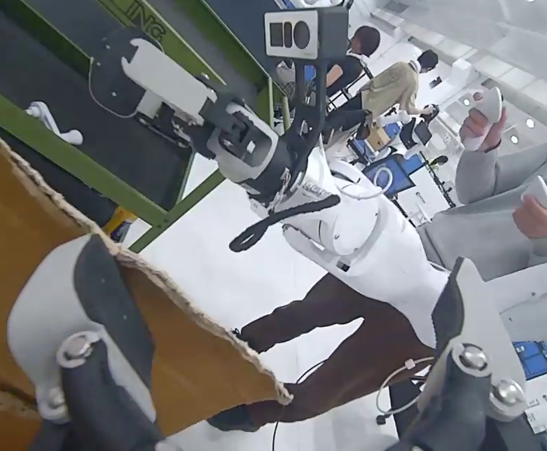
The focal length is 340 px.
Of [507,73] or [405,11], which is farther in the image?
[405,11]

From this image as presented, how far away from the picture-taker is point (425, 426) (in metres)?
0.063

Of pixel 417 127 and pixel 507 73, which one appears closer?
pixel 417 127

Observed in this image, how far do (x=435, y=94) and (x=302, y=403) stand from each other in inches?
263.25

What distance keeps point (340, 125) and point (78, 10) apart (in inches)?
97.27

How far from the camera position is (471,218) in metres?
0.791

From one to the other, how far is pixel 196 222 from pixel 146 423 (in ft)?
5.489

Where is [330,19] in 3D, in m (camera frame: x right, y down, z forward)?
(0.040, -0.143, 0.235)

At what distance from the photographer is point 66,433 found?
0.228 feet

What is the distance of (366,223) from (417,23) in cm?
797.1

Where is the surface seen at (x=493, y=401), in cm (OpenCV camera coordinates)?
(5.1, 4.1, 7.2)

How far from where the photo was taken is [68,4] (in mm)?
991

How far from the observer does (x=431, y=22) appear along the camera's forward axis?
655.6cm

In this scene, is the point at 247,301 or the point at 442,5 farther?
the point at 442,5

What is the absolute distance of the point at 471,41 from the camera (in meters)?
6.138

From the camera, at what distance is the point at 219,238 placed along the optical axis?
1.772 m

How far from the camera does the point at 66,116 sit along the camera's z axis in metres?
0.768
